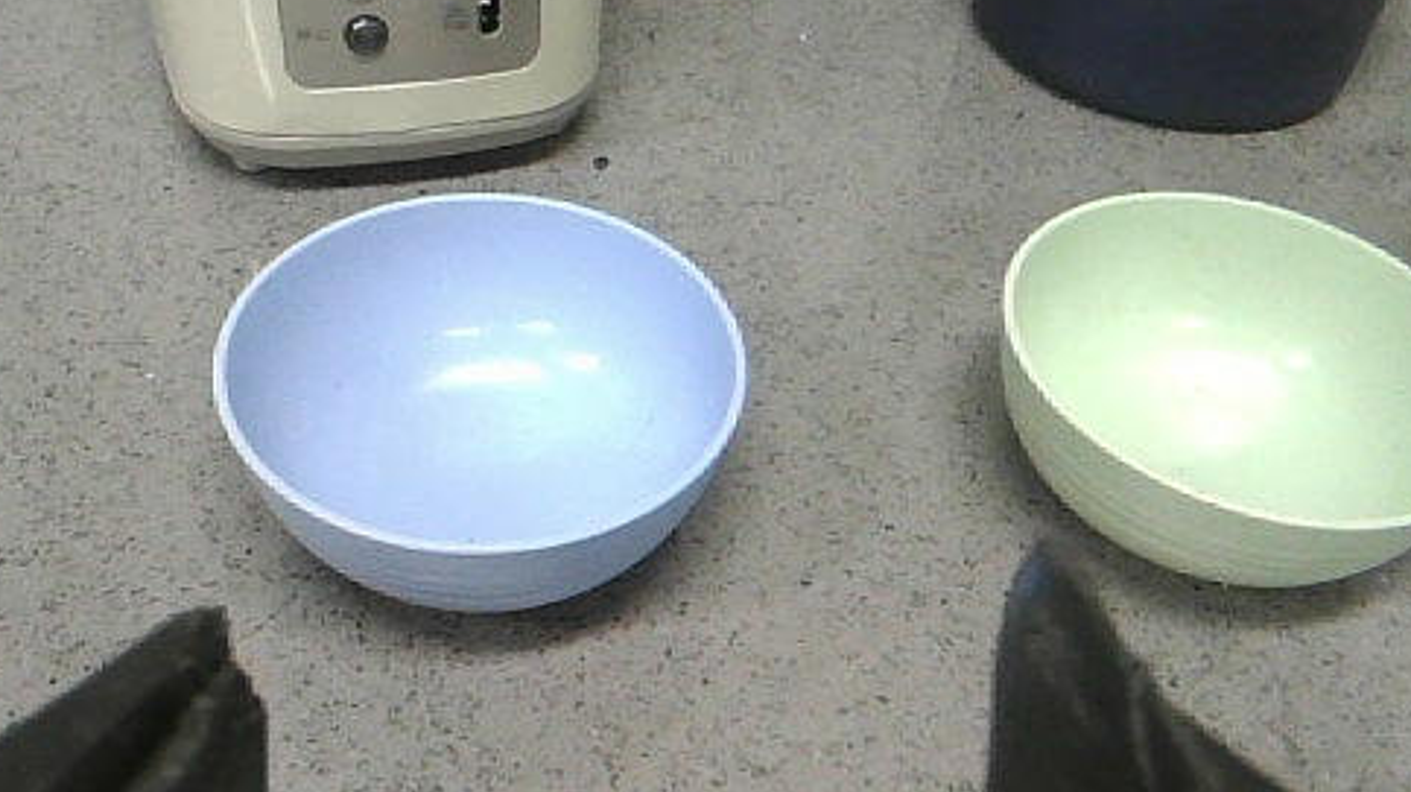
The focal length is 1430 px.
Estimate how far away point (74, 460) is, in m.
0.40
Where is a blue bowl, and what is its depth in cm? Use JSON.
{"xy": [477, 393], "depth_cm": 41.0}
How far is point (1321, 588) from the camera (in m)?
0.39
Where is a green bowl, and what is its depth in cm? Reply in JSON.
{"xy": [1263, 407], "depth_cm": 43.2}
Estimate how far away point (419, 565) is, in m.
0.32
